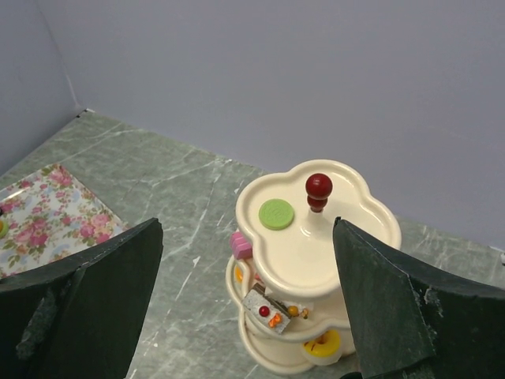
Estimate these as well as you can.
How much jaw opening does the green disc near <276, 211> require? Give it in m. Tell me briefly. For the green disc near <276, 211>, the width is 0.044m.
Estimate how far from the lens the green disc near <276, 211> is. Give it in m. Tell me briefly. From where the picture was taken, the green disc near <276, 211> is about 0.399m away.
